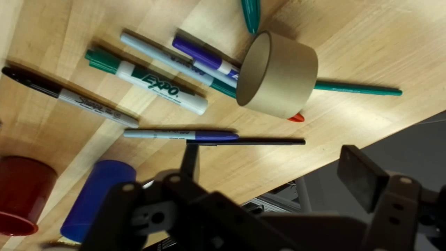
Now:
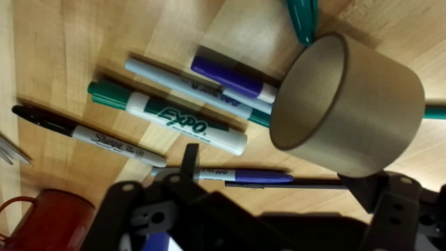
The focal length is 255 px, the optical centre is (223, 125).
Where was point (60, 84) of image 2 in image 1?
[55, 50]
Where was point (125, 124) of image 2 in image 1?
[108, 89]
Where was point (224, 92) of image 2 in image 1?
[194, 64]
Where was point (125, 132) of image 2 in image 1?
[106, 96]
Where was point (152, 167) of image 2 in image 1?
[124, 129]
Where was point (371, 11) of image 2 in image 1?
[290, 17]
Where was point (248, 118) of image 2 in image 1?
[210, 85]
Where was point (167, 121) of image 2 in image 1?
[148, 85]
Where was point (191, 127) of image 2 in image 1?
[166, 90]
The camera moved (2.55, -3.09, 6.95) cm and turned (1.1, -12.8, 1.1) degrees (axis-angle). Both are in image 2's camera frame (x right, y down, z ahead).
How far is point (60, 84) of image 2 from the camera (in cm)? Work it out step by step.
Same point in image 1: (55, 50)
Lens distortion: small
Corrected for the turn = (55, 50) rotated by (-1.1, 12.8, -1.1) degrees = (127, 65)
Parallax in x = 127 − 60 = 67 px
Pixels from centre = 127 − 223 = -96 px
Depth = (focal length × move right − pixels from centre × move ahead) / parallax = (255 × 2.55 − (-96) × 6.95) / 67 = (650.25 − (-667.2)) / 67 = 1317.45 / 67 = 19.7 cm
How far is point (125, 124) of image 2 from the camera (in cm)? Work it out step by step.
Same point in image 1: (108, 89)
Lens distortion: small
Corrected for the turn = (108, 89) rotated by (-1.1, 12.8, -1.1) degrees = (171, 98)
Parallax in x = 171 − 125 = 46 px
Pixels from centre = 171 − 223 = -52 px
Depth = (focal length × move right − pixels from centre × move ahead) / parallax = (255 × 2.55 − (-52) × 6.95) / 46 = (650.25 − (-361.4)) / 46 = 1011.65 / 46 = 22.0 cm
